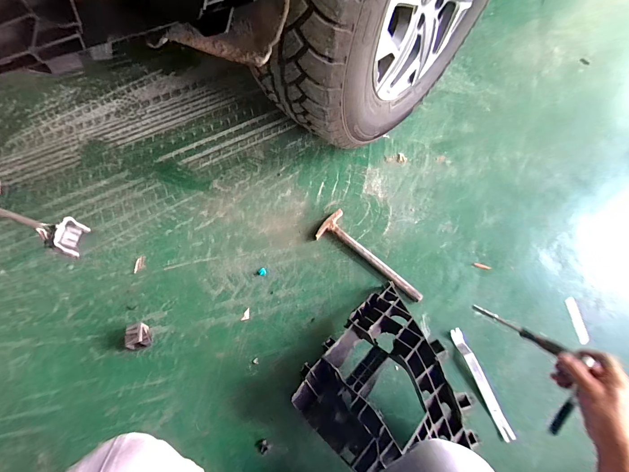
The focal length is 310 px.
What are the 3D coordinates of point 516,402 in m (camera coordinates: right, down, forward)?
(0.439, 0.363, 0.684)

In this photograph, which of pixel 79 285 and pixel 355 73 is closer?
pixel 355 73

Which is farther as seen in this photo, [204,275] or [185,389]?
[204,275]

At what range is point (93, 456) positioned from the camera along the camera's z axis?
12.50 inches

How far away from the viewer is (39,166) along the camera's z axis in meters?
0.913

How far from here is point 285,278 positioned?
0.782m

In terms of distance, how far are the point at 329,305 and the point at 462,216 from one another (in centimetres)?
43.6

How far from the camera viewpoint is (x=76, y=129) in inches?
38.02

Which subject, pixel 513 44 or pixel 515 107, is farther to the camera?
pixel 513 44

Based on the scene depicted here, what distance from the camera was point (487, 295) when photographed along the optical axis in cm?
75.5

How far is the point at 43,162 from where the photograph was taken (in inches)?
36.06

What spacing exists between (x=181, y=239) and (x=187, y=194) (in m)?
0.136

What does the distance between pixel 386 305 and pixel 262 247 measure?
1.117 ft

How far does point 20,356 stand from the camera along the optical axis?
0.704 metres

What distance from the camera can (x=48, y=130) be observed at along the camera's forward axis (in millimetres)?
960

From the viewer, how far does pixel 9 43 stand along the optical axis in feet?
0.842

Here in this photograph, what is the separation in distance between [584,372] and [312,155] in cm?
76.1

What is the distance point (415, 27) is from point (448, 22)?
17.5 cm

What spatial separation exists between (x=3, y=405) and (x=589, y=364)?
1.141 metres

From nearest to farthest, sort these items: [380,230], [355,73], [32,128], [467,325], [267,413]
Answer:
[355,73] < [267,413] < [467,325] < [380,230] < [32,128]

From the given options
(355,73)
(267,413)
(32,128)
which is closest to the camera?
(355,73)

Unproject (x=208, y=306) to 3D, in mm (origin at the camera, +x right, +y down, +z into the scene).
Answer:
(-254, 169, 753)

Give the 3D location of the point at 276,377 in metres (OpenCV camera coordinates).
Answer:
(-0.083, 0.311, 0.691)
